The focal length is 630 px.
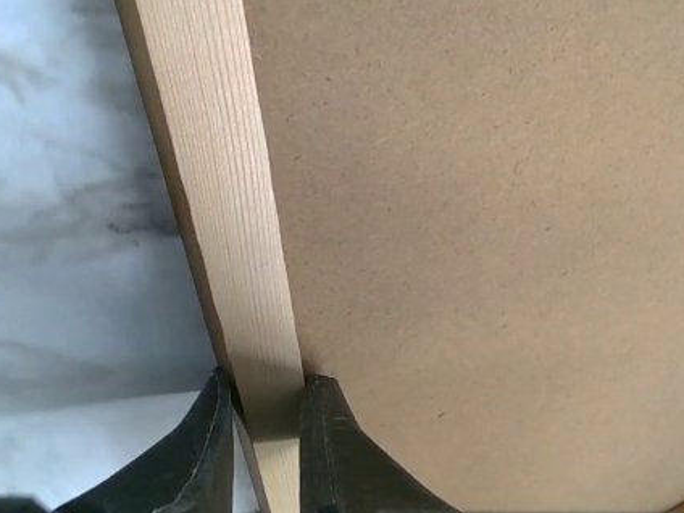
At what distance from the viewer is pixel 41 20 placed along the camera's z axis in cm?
9.7

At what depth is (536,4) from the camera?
0.127 m

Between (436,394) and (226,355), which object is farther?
(436,394)

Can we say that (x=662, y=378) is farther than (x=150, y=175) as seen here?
Yes

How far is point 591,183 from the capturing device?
0.518 feet

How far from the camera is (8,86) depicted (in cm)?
10.0

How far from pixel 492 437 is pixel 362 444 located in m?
0.119

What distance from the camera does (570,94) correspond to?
0.465 feet

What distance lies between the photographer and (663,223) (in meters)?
0.179

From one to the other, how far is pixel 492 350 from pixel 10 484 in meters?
0.128

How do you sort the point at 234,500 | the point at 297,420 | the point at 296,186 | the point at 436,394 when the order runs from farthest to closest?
the point at 436,394 → the point at 297,420 → the point at 296,186 → the point at 234,500

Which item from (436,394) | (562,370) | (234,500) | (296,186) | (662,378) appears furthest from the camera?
(662,378)

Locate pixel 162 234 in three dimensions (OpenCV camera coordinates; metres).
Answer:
(-0.036, -0.004, 0.125)

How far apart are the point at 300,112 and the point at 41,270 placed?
0.057 m

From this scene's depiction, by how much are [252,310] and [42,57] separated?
5.7 centimetres

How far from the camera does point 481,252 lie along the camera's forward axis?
0.154m

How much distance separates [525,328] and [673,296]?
0.060 meters

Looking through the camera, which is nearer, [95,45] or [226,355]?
[95,45]

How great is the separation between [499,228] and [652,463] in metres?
0.192

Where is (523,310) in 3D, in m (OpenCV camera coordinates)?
(0.049, 0.015, 0.173)

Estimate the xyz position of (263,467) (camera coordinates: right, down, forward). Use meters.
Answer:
(-0.019, 0.052, 0.152)

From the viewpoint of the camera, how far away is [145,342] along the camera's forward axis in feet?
0.447

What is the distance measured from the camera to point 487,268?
0.157m
